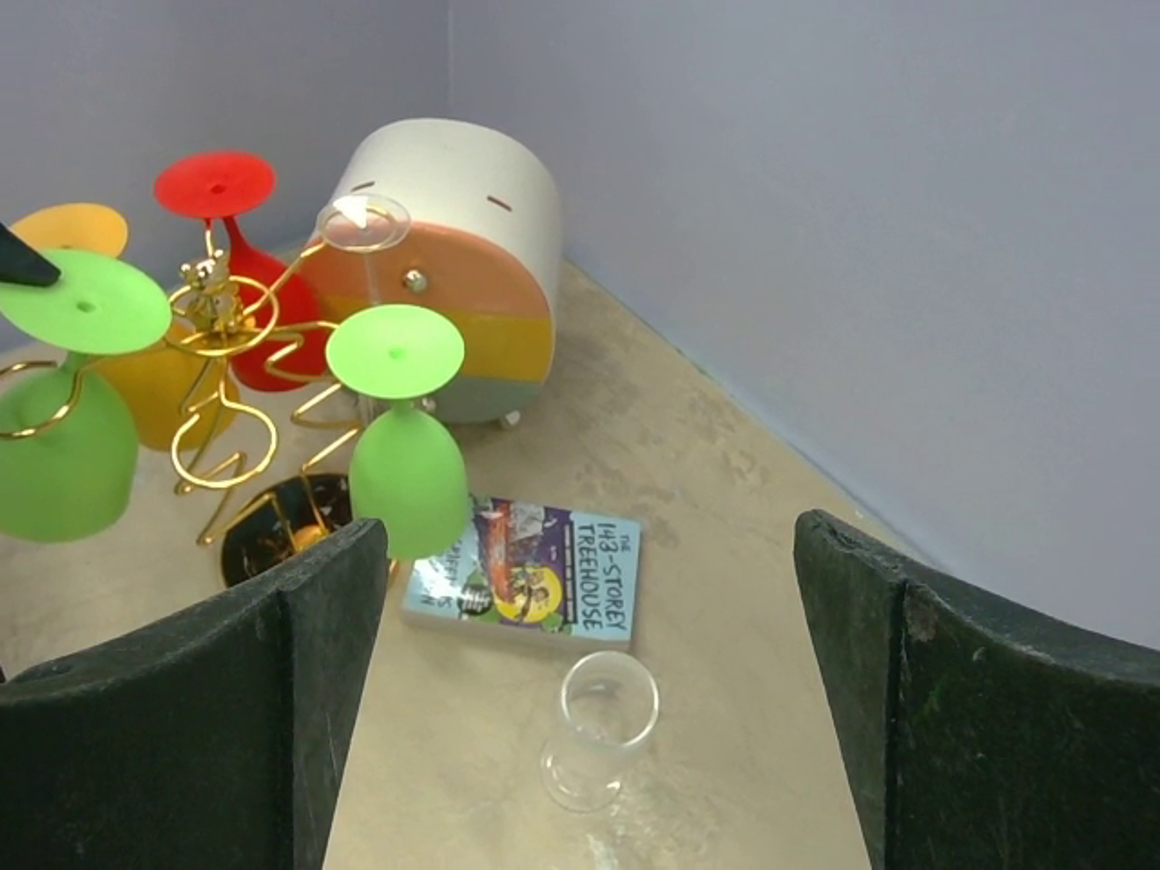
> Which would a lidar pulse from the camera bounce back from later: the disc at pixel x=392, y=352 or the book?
the book
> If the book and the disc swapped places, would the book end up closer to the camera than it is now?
yes
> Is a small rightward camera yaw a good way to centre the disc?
no
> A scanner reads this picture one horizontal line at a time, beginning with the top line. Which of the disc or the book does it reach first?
the disc
